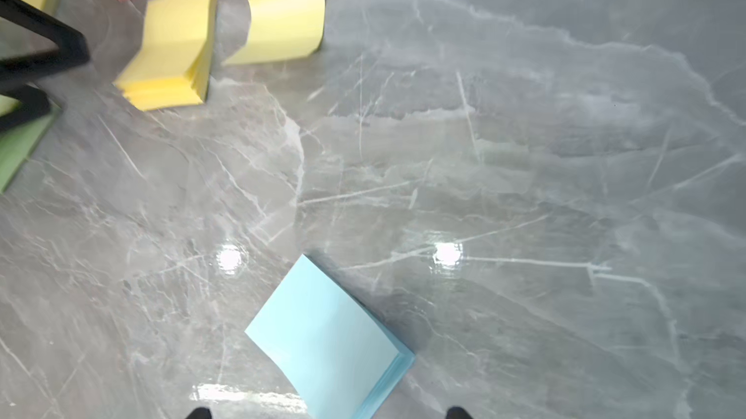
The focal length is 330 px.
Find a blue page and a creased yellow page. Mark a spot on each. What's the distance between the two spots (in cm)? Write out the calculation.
Blue page: pixel (314, 330), depth ≈ 17.6 cm
Creased yellow page: pixel (287, 12), depth ≈ 21.6 cm
Offset in the image plane ≈ 18.3 cm
Depth offset = 21.6 - 17.6 = 4.0 cm
Total distance = √(offset in the image plane² + depth offset²) = √(18.3² + 4.0²) = 18.7 cm
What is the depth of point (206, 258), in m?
0.207
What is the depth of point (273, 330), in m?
0.182
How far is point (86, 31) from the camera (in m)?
0.263
